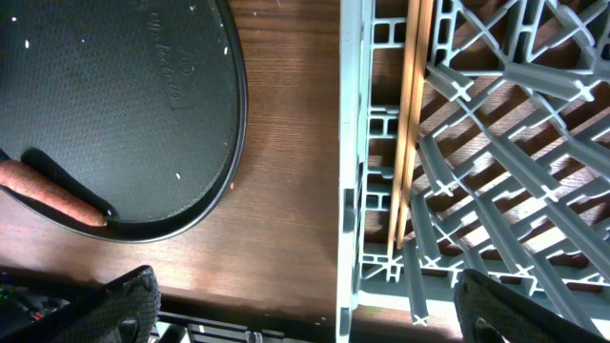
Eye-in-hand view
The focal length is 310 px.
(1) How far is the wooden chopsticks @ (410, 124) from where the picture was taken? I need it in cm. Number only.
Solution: 23
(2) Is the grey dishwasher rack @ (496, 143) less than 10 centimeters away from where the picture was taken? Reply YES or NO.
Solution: NO
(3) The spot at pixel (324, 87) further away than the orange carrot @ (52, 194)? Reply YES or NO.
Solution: NO
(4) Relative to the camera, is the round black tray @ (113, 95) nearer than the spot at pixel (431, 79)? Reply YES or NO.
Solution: NO
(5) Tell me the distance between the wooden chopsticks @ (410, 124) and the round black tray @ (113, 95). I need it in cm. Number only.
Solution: 27
